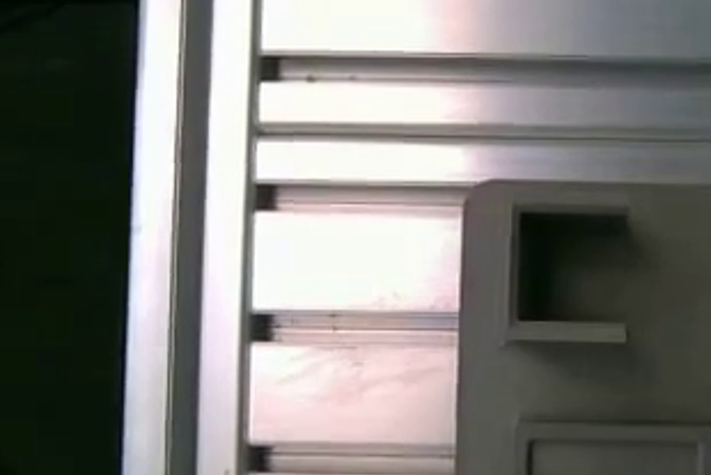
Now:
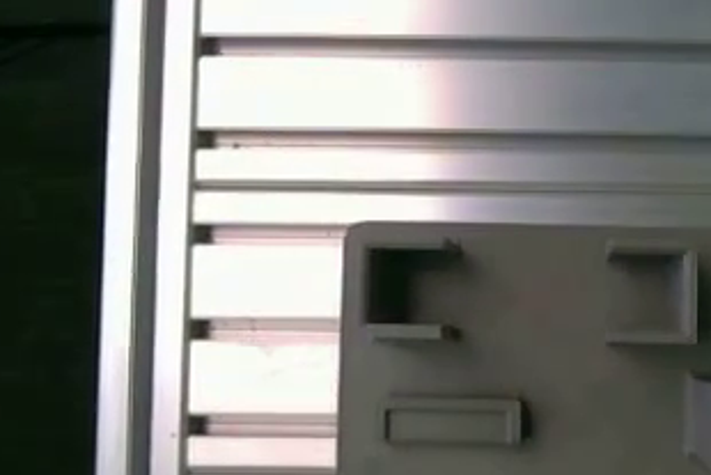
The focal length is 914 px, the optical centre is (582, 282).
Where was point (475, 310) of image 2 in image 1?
[648, 304]
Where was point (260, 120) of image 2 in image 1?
[343, 47]
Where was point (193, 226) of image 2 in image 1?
[255, 185]
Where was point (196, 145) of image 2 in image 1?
[258, 77]
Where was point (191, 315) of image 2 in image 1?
[251, 307]
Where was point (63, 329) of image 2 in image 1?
[68, 323]
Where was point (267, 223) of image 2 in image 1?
[354, 184]
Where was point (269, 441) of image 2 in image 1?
out of view
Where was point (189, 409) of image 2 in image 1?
[248, 437]
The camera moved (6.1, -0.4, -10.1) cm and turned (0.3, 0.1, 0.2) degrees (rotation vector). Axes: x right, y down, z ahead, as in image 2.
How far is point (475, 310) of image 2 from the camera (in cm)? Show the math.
In image 1: (648, 304)
Lens distortion: small
Without the rotation = (648, 304) rotated by (-0.3, -0.1, -0.2) degrees = (646, 309)
Parallax in x = 646 - 475 = 171 px
Pixels from centre = 646 - 582 = 64 px
Depth = (focal length * move right - pixels from centre * move ahead) / parallax = (914 * 6.1 - 64 * (-10.1)) / 171 = (5575.4 - (-646.4)) / 171 = 6221.8 / 171 = 36.4 cm
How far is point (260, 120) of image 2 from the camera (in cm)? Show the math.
In image 1: (343, 47)
Lens distortion: small
Without the rotation = (343, 47) rotated by (-0.3, -0.1, -0.2) degrees = (341, 53)
Parallax in x = 341 - 260 = 81 px
Pixels from centre = 341 - 582 = -241 px
Depth = (focal length * move right - pixels from centre * move ahead) / parallax = (914 * 6.1 - (-241) * (-10.1)) / 81 = (5575.4 - 2434.1) / 81 = 3141.3 / 81 = 38.8 cm
